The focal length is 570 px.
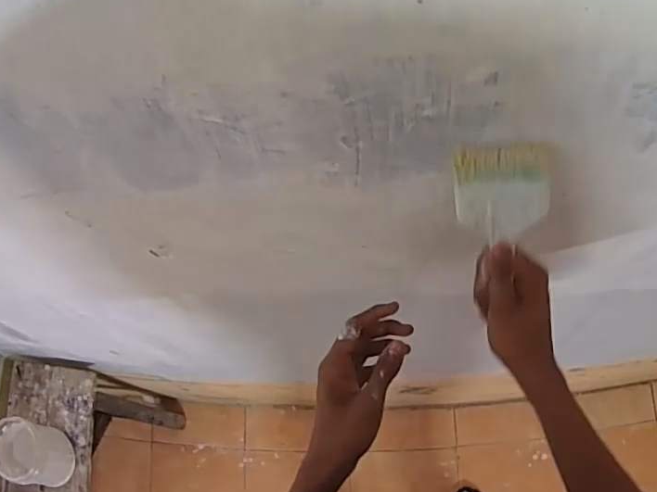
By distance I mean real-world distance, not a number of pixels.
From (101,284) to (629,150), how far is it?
2.110ft

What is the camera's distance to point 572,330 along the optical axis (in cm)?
89.7

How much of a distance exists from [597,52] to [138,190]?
37.6cm

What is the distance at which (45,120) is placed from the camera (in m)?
0.380

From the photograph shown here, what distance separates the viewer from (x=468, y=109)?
13.66 inches

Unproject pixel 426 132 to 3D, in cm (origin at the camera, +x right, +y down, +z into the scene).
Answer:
(6.5, -7.6, 37.3)

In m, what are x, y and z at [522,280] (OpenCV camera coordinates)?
(0.158, 0.031, 0.451)

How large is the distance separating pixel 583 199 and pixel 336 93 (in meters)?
0.243

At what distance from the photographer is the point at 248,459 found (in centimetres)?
154.8

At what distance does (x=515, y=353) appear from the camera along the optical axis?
45.0 centimetres

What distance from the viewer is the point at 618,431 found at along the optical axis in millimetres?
1414

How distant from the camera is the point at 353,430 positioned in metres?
0.452

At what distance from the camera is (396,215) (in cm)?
49.6

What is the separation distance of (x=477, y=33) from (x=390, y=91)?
0.070 m

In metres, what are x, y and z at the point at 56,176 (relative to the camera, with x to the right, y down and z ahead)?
(-0.238, -0.051, 0.455)

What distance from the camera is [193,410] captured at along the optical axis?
5.381ft

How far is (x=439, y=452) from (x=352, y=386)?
1.122 meters
